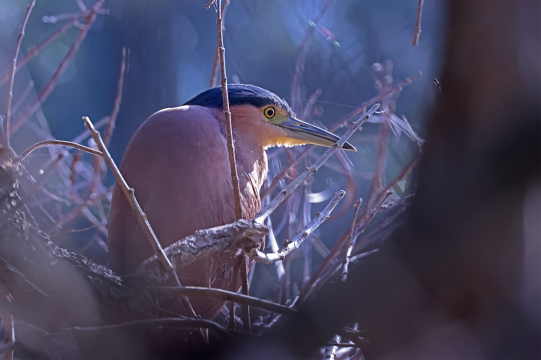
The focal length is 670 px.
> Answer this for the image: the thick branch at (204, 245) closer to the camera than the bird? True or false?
true
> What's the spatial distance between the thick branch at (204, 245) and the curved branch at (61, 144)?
0.13 m
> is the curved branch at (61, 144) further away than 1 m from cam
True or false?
false
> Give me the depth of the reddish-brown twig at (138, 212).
0.46 m
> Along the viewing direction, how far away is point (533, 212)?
0.44 m
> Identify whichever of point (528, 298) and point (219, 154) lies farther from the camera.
point (219, 154)
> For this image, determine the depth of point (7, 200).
0.47 m
